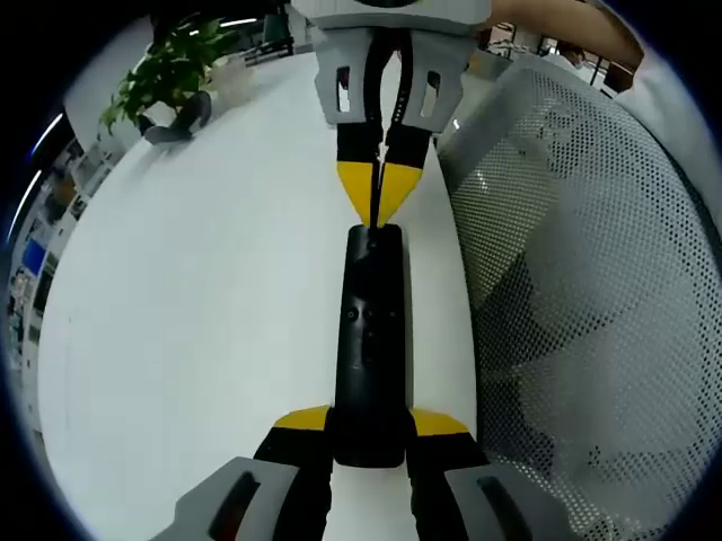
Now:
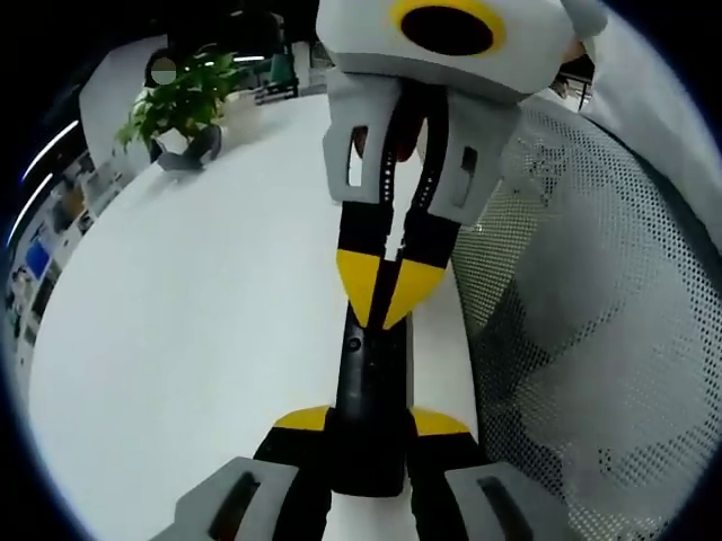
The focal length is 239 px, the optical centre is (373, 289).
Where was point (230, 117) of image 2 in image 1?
[219, 82]
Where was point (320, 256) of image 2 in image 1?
[317, 216]
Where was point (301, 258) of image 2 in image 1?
[298, 224]
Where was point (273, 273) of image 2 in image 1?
[269, 242]
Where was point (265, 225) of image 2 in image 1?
[259, 191]
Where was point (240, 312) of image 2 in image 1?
[237, 287]
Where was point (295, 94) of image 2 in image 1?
[289, 52]
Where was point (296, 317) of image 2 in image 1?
[294, 289]
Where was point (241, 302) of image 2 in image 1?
[237, 276]
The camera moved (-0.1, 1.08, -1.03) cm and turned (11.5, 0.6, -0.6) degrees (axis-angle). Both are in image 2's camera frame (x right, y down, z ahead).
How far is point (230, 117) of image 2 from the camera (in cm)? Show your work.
In image 1: (219, 82)
Lens distortion: too large to triangulate
Depth by eye ≈ 37.5 cm
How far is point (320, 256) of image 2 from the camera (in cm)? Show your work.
In image 1: (317, 216)
Lens distortion: small
Corrected for the turn = (317, 216) rotated by (-11.5, -0.6, 0.6) degrees = (317, 265)
Shift in y = 265 - 256 = 9 px, too small to triangulate
Depth by eye ≈ 20.2 cm
